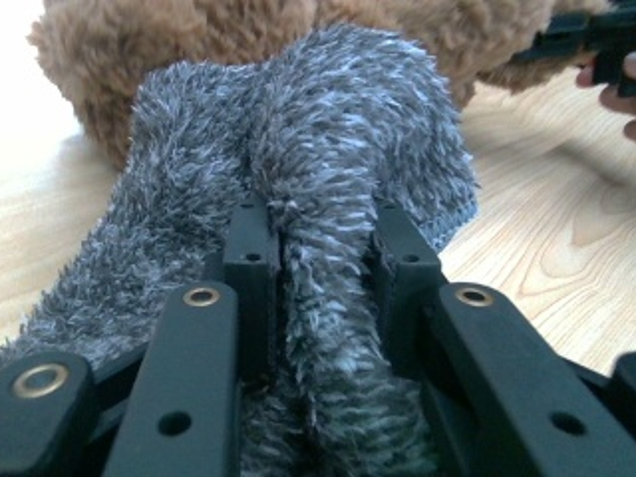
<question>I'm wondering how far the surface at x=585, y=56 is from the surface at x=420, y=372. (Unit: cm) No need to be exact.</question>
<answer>Best guess: 28 cm.</answer>
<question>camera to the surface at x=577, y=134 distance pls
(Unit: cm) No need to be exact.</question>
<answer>Maybe 38 cm.</answer>
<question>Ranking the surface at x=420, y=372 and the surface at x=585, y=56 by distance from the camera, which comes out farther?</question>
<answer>That would be the surface at x=585, y=56.</answer>
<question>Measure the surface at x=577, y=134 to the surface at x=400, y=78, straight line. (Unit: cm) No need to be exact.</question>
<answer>I get 34 cm.</answer>
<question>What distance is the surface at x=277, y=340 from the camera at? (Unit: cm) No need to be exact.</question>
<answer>I'd say 9 cm.</answer>
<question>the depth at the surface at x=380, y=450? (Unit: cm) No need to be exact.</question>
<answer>The surface at x=380, y=450 sits about 8 cm away.</answer>
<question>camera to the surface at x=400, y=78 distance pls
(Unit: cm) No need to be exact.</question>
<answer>Close to 10 cm.</answer>
